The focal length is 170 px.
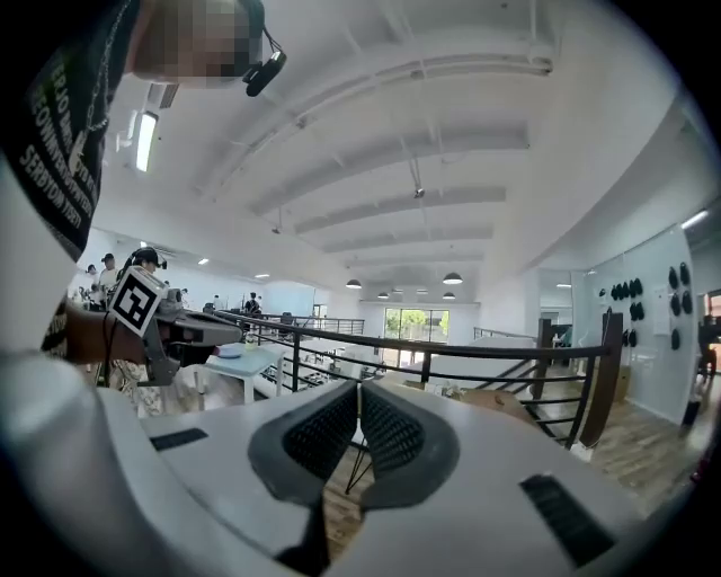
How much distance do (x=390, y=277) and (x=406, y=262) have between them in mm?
1013

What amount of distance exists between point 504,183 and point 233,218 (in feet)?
20.83

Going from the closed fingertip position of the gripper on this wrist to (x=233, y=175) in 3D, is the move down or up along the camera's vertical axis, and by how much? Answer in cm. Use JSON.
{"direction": "up", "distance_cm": 211.5}

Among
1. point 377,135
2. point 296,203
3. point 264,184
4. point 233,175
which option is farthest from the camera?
point 296,203

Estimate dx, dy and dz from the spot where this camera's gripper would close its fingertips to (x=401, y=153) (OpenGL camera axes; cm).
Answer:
(63.4, 219.5, -202.5)

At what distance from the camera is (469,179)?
99.32 inches

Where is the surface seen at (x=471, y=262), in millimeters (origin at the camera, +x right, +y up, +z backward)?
(3953, 1137, -5393)

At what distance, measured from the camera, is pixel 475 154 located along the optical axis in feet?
6.34

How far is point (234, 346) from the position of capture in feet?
4.93

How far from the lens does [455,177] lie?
2549 mm

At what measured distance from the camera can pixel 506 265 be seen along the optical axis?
324.6 centimetres

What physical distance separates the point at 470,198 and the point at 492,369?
3.23 m

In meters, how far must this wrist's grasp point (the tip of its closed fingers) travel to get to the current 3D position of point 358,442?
1.68

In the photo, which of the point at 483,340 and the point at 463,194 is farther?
the point at 463,194

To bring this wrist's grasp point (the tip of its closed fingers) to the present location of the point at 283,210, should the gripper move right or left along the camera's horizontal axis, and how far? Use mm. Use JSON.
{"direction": "left", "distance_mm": 2013}

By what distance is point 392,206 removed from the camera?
366.5cm

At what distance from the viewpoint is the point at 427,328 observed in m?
6.29

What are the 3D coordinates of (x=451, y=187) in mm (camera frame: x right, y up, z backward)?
(1811, 2127, -2844)

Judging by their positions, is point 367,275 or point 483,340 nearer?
point 483,340

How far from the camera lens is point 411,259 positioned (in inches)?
238.86

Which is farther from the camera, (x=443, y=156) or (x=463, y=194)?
(x=463, y=194)

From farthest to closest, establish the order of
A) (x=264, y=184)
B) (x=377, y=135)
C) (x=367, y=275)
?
(x=367, y=275)
(x=264, y=184)
(x=377, y=135)

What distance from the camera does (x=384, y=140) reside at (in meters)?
2.00

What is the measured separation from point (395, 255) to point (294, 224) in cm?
364.7

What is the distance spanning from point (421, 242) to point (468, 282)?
272.5 centimetres

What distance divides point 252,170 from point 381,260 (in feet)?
15.97

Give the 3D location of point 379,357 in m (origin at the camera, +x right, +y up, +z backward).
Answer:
(0.990, -3.428, -8.763)
